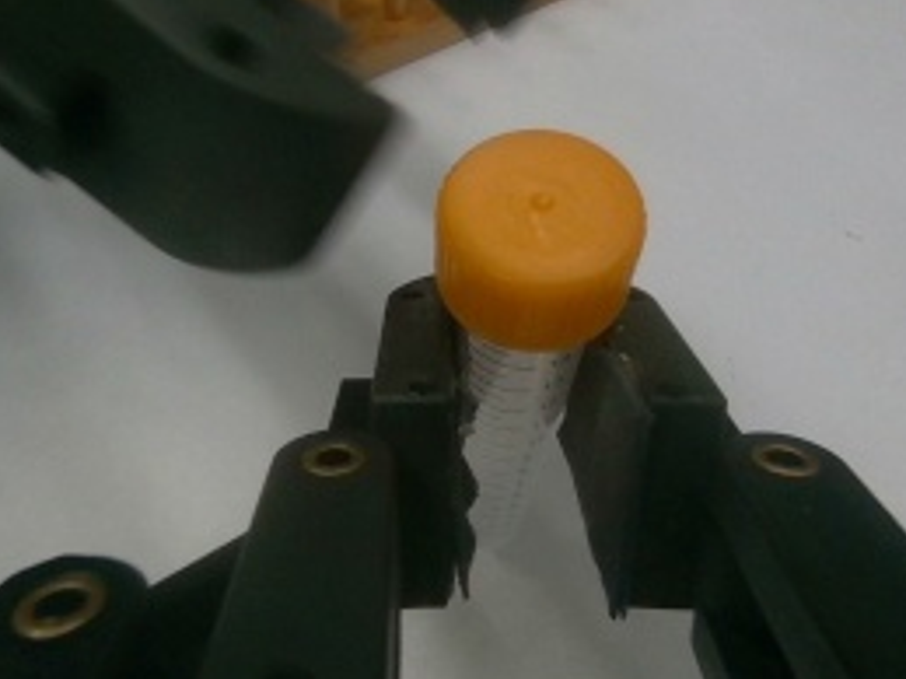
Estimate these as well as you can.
- The orange cap width in mm?
- Approximately 17 mm.
